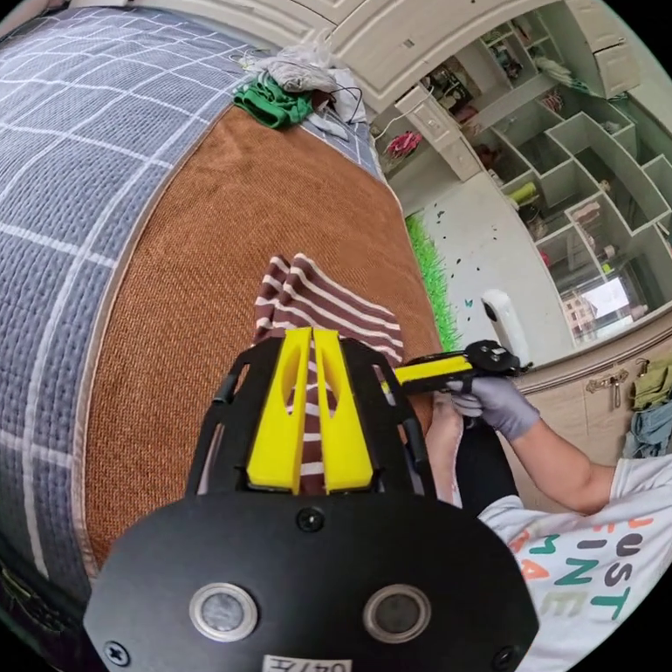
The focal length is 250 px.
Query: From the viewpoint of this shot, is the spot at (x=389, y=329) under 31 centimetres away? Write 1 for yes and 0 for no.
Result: 0
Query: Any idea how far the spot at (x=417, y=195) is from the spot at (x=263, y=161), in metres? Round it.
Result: 2.38 metres.
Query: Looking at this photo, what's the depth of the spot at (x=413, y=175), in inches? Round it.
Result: 93 inches.
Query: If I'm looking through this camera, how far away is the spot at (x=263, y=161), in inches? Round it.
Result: 20 inches.
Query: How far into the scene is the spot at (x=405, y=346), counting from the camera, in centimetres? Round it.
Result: 64 centimetres.
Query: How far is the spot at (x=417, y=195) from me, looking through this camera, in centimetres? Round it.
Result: 234 centimetres.
